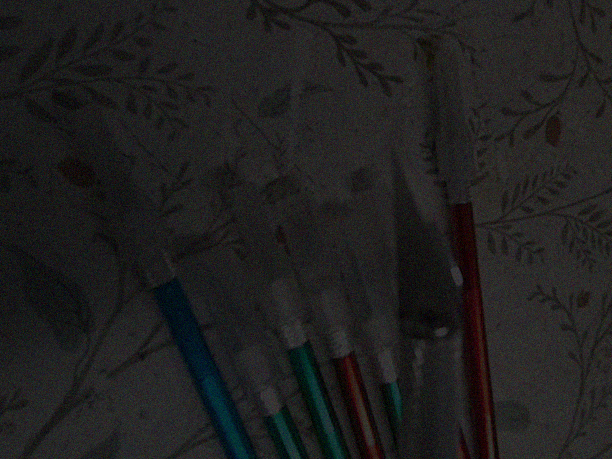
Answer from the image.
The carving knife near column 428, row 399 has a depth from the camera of three inches.
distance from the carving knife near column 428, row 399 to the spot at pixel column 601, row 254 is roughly seven inches
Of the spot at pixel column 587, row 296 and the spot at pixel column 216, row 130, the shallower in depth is the spot at pixel column 216, row 130.
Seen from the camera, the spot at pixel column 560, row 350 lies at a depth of nine inches.
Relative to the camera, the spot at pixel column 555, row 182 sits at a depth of nine inches.
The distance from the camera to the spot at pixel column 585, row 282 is nine inches.
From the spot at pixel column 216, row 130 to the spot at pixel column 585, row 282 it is six inches.
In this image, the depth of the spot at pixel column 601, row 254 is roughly nine inches.
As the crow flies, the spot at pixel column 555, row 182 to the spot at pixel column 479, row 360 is three inches.
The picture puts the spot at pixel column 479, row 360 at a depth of eight inches.
